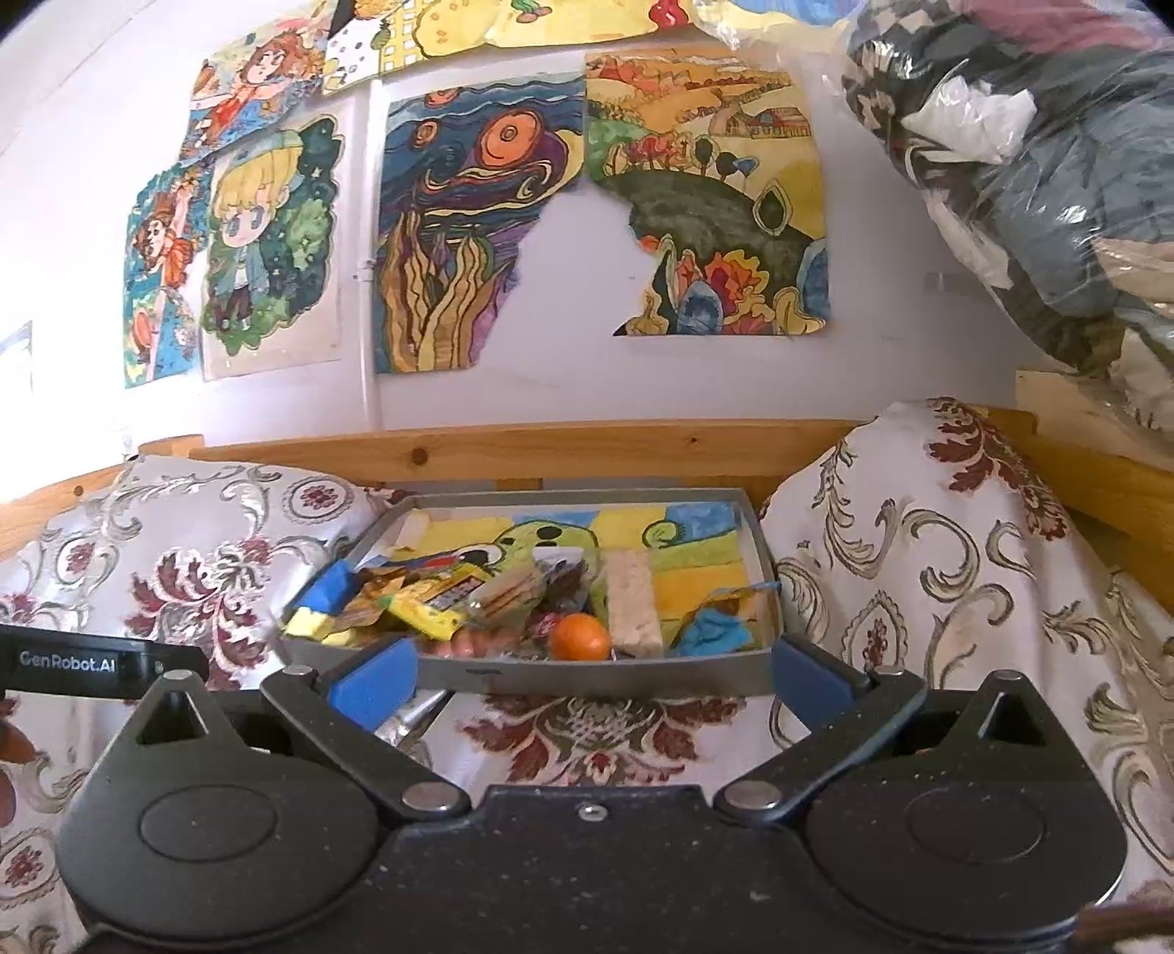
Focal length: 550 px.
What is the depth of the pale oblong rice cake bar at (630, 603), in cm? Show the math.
True span ≈ 3.3 cm
Opposite edges: (607, 607), (655, 600)
Span in the image = √((655 − 607)² + (607 − 600)²) = 49 px
Distance from the camera = focal length × true span ÷ span in the image = 550 × 3.3 ÷ 49 = 37.0 cm
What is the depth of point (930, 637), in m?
0.245
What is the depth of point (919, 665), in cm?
23.8
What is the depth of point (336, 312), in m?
0.601
